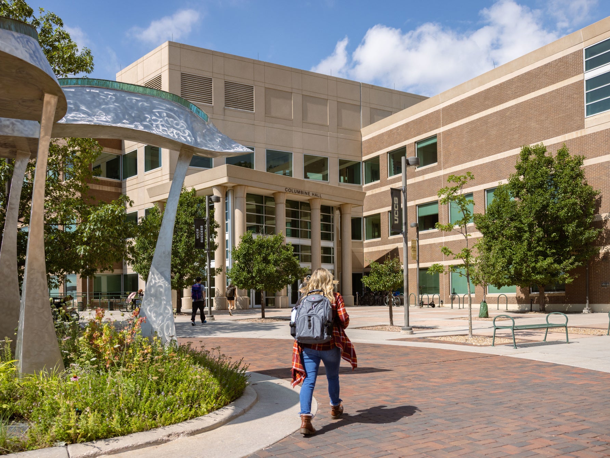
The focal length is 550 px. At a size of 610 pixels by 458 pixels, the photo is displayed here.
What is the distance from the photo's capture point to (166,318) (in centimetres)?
811

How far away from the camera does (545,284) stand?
27.9 meters

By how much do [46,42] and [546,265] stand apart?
22.6 m

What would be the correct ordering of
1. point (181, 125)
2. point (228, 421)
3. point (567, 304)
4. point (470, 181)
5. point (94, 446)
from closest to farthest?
point (94, 446) < point (228, 421) < point (181, 125) < point (567, 304) < point (470, 181)

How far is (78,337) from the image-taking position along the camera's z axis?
25.2 ft

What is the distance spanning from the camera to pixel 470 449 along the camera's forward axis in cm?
510

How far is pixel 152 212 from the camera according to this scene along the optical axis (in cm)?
2705

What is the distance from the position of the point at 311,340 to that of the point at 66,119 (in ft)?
17.1

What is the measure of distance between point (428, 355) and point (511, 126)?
25.5 m

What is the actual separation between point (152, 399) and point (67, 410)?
2.77ft

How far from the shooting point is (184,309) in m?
35.3

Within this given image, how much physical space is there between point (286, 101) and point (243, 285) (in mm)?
20518

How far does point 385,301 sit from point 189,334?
2447 cm

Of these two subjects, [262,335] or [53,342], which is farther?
[262,335]

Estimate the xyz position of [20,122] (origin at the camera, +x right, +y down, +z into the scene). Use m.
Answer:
(-4.38, -1.64, 8.49)

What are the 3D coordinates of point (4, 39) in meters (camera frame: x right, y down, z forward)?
(-3.07, -1.92, 5.62)

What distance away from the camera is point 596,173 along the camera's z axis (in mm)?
28825

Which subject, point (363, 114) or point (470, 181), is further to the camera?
point (363, 114)

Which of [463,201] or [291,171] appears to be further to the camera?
[291,171]

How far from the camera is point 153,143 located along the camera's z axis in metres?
8.67

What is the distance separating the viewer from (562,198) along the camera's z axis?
27233mm

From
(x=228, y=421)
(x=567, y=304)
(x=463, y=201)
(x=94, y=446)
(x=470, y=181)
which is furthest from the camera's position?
(x=470, y=181)

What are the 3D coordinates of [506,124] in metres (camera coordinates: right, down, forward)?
(12.31, -6.38, 33.99)
